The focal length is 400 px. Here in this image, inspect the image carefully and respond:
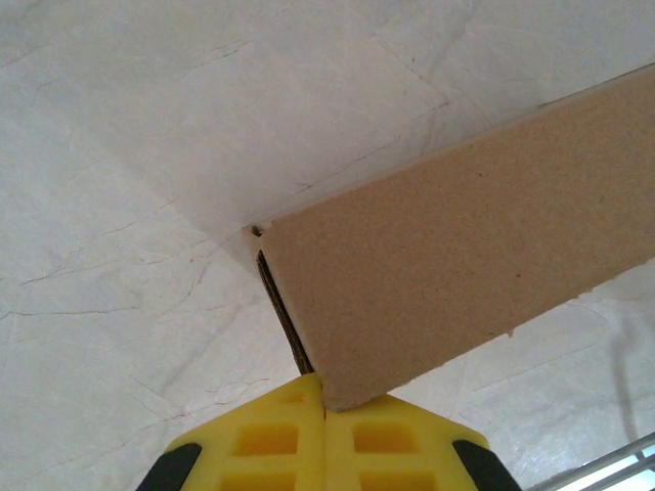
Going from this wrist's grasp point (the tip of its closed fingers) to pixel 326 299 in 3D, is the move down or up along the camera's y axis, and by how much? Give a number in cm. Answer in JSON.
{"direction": "up", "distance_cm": 2.5}

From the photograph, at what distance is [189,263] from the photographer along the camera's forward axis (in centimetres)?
21.7

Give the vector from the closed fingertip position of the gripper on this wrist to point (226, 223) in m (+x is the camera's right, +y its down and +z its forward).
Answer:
(-0.052, -0.048, 0.126)

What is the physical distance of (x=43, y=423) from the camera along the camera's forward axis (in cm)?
21.0

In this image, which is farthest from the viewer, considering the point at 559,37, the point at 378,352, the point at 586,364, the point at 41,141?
the point at 586,364

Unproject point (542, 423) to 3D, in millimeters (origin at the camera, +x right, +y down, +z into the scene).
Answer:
(158, 126, 283)

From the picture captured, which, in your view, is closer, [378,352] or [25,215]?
[378,352]

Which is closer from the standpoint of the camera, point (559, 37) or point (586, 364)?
point (559, 37)

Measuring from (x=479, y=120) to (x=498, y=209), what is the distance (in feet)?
0.59

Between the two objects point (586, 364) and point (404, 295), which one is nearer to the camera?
point (404, 295)

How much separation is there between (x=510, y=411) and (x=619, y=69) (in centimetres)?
24.0

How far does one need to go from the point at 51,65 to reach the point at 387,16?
17.5 cm

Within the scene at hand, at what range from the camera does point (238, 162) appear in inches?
8.50

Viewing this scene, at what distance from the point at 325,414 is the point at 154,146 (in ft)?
0.59

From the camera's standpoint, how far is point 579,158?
0.09 m

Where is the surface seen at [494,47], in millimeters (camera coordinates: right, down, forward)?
(104, -120, 240)

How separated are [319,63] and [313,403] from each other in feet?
0.63

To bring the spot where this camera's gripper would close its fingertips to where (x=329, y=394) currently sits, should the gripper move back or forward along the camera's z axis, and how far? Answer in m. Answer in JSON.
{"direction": "back", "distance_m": 0.017}

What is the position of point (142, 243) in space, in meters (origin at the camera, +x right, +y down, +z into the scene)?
(-0.094, -0.002, 0.210)

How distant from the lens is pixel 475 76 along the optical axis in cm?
23.9

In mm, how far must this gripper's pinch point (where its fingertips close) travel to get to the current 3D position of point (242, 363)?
148

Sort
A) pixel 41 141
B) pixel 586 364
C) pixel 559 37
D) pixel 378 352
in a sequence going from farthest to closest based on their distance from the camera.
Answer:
pixel 586 364 > pixel 559 37 > pixel 41 141 > pixel 378 352

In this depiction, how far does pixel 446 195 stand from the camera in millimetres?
87

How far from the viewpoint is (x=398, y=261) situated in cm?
8.2

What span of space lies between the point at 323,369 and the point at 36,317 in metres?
0.19

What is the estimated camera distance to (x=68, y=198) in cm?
20.0

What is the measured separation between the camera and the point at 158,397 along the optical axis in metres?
0.22
